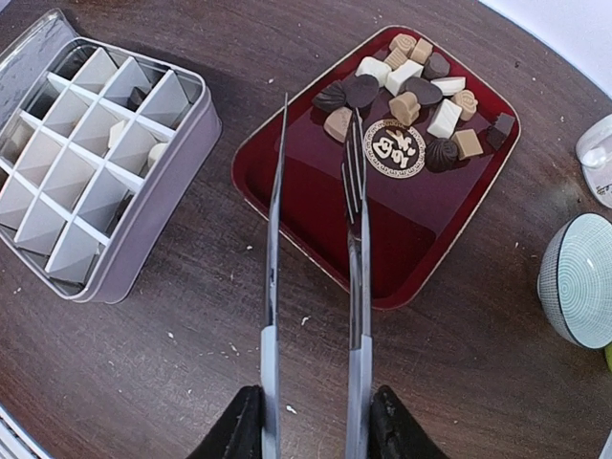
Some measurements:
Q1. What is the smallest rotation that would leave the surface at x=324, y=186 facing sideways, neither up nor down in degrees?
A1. about 89°

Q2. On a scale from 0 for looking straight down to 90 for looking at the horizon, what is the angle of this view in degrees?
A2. about 13°

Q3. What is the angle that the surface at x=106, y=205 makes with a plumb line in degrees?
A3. about 1°

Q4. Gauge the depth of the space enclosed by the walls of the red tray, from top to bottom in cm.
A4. about 1.8 cm

